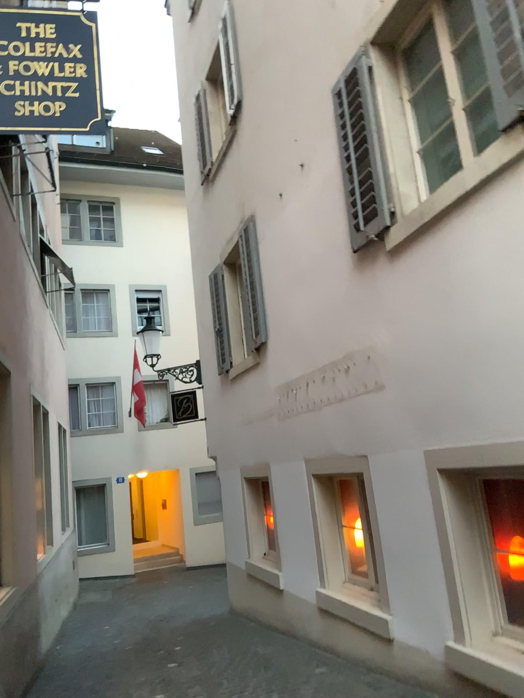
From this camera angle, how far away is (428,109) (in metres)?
3.96

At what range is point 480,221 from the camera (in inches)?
124

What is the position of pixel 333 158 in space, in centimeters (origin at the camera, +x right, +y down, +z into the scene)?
(58, -148, 469)

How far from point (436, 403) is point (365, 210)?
4.94 feet

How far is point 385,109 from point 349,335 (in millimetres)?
1678

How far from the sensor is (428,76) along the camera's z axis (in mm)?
3955

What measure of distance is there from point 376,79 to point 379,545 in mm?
3429

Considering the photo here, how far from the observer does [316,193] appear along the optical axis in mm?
4984

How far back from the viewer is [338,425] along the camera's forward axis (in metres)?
4.89

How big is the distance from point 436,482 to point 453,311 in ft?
3.53

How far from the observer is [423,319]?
370 centimetres

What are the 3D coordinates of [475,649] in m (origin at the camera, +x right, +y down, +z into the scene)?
(1.25, 1.80, 3.41)

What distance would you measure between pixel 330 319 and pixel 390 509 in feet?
5.22

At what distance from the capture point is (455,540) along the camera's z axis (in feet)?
11.7

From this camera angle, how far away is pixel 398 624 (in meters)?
4.13

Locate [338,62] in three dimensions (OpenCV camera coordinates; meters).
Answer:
(0.61, -2.19, 4.58)

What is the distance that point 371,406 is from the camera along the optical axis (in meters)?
4.41
